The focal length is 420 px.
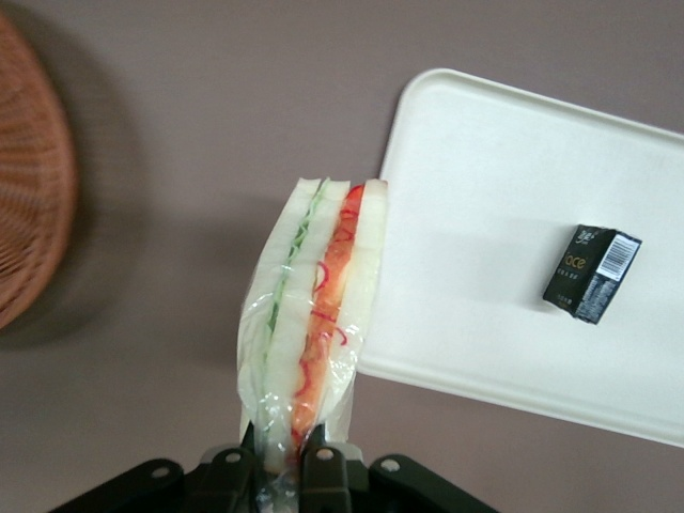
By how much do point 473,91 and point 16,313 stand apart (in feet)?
1.311

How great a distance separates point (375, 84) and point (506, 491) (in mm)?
401

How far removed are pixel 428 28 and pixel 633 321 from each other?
315 mm

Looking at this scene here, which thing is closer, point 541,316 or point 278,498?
point 278,498

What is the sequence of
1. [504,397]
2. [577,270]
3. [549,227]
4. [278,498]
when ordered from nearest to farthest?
[278,498] < [577,270] < [549,227] < [504,397]

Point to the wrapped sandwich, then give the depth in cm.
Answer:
[310, 321], 13.7 cm

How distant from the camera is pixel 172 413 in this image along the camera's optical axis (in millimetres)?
392

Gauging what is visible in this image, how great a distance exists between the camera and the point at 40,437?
39.6cm

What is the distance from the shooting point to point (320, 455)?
0.106 metres

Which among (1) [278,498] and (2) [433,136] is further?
(2) [433,136]

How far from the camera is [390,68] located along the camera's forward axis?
1.113 ft

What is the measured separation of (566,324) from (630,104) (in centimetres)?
19.4

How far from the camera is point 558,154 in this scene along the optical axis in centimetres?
34.9

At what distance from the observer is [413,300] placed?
37.1 centimetres

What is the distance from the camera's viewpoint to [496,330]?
37.7cm

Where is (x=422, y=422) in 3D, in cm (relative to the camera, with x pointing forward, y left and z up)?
(39.4, -7.4, -15.3)

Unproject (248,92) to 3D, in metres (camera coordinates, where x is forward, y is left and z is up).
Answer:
(0.342, 0.080, 0.141)

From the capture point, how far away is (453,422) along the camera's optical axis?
0.393 metres
